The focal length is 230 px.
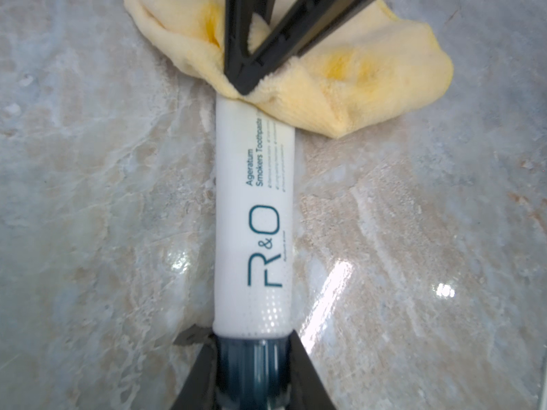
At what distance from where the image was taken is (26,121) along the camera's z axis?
0.100 metres

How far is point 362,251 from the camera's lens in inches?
4.98

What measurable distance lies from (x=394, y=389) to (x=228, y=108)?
147mm

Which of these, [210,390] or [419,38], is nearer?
[210,390]

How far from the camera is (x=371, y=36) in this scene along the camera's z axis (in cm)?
13.2

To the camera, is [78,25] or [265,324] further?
[78,25]

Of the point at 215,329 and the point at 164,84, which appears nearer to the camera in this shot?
the point at 215,329

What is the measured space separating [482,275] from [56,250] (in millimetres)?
218

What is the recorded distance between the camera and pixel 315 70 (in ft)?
0.392

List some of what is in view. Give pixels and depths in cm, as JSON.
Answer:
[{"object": "soft yellow cloth", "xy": [338, 95], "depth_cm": 11.8}]

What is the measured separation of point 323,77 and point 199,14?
0.223 feet

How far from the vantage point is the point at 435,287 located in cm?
13.2

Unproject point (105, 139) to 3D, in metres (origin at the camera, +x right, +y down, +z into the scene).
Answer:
(-0.084, -0.031, 0.107)

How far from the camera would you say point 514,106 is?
19.0 centimetres

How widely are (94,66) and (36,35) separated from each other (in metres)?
0.035

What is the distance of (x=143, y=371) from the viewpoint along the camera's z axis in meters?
0.088

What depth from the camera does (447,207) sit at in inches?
5.85

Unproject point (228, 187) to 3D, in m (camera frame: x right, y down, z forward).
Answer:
(-0.020, -0.007, 0.099)
